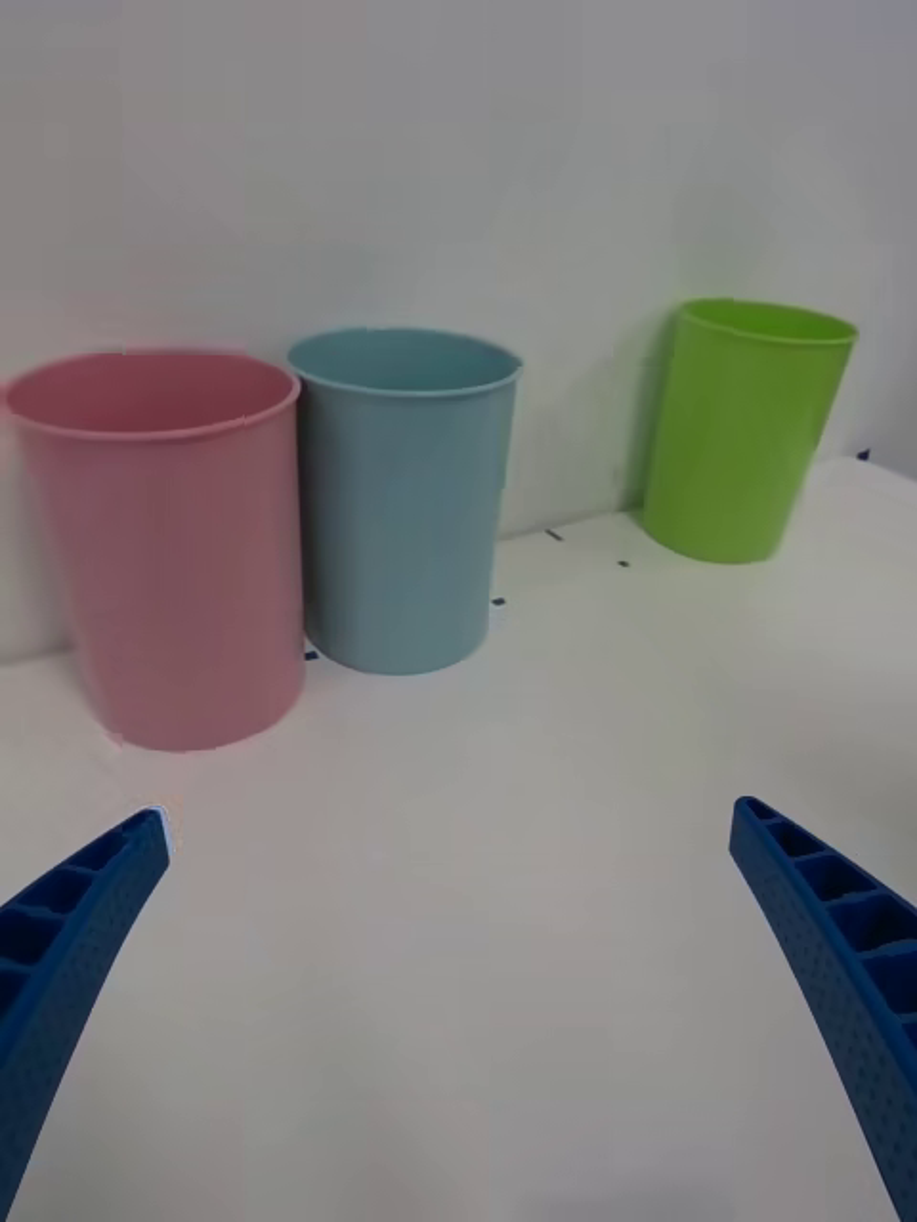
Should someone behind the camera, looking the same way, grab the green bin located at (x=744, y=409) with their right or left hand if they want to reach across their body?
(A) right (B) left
(B) left
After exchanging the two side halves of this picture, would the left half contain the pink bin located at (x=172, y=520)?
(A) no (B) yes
(A) no
